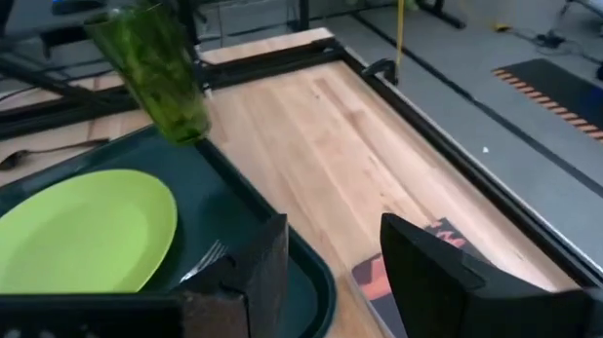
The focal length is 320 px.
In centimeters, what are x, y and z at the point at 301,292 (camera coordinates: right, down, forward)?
(0.0, 14.0, 35.7)

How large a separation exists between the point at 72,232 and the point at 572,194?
1959mm

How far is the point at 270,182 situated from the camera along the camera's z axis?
18.84 inches

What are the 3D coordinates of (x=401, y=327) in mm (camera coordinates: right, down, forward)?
(103, 164, 321)

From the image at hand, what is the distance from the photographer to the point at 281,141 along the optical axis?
0.543m

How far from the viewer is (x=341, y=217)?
1.406 ft

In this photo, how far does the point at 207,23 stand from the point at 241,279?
3.270m

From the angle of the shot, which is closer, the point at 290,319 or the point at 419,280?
the point at 419,280

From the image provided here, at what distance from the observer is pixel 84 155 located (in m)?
0.507

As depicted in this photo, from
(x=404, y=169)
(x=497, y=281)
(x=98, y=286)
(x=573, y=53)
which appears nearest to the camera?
(x=497, y=281)

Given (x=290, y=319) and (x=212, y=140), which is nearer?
(x=290, y=319)

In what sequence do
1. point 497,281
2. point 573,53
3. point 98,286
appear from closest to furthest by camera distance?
point 497,281, point 98,286, point 573,53

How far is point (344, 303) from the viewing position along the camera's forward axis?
34.8 cm

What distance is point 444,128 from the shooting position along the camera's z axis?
189.2 cm

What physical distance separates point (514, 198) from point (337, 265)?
0.857 feet

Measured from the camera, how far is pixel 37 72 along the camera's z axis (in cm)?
54.4

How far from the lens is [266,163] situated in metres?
0.508

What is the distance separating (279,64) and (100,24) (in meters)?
0.421

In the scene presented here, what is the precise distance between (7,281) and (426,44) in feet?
9.646

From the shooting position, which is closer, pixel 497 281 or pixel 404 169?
pixel 497 281

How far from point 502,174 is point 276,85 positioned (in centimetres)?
146.2

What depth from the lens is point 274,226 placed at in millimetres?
91

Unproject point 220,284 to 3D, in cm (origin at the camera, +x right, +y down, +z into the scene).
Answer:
(-1.5, 2.2, 6.0)
